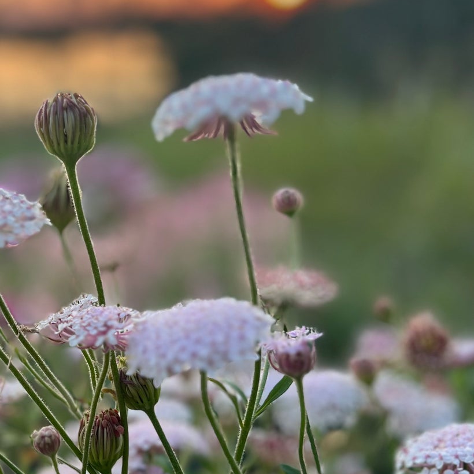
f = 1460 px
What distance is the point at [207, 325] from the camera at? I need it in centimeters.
39.4 centimeters
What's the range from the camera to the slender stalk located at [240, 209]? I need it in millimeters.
438 millimeters
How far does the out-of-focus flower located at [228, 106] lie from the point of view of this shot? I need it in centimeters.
41.1 centimeters
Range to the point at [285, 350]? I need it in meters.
0.430 meters
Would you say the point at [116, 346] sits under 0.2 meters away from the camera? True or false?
false
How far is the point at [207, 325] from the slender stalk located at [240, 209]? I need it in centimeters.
5.8 centimeters
